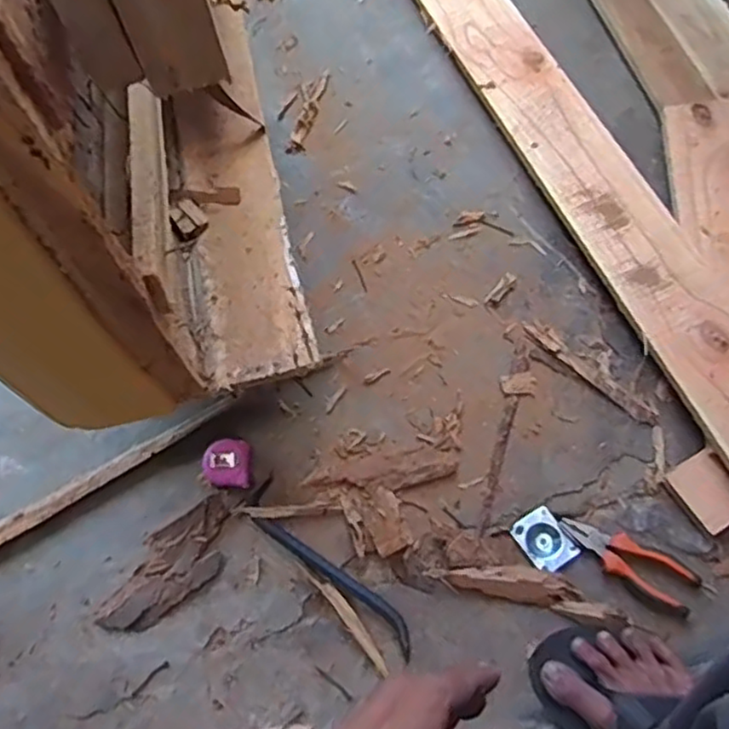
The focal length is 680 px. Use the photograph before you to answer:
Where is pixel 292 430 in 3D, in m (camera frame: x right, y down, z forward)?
(-0.092, 0.084, 0.863)

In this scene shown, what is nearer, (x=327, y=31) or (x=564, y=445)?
(x=564, y=445)

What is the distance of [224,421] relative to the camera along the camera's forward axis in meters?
0.865

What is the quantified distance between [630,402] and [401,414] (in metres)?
0.291

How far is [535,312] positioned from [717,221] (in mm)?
264

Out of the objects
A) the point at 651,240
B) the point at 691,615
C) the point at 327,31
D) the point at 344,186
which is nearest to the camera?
the point at 691,615

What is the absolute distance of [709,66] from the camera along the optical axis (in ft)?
3.303

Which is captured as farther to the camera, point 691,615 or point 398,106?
point 398,106

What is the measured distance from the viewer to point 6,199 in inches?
18.03

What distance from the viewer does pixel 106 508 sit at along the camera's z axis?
817 mm

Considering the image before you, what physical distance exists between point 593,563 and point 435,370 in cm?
29.7

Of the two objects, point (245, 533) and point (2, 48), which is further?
point (245, 533)

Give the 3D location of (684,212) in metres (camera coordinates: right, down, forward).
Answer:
(0.424, -0.202, 0.899)

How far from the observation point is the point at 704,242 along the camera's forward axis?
2.897 feet

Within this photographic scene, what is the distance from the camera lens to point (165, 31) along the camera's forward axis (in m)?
0.434

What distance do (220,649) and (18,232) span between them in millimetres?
516

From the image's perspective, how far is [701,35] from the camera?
103.0 cm

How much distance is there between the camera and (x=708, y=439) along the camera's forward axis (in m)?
0.803

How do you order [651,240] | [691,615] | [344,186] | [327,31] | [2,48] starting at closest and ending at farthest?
[2,48] → [691,615] → [651,240] → [344,186] → [327,31]

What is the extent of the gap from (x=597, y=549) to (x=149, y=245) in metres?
0.592

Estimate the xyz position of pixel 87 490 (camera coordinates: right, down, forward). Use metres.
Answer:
(-0.335, 0.152, 0.819)

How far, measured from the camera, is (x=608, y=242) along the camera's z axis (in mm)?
891

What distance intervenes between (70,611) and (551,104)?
3.000 ft
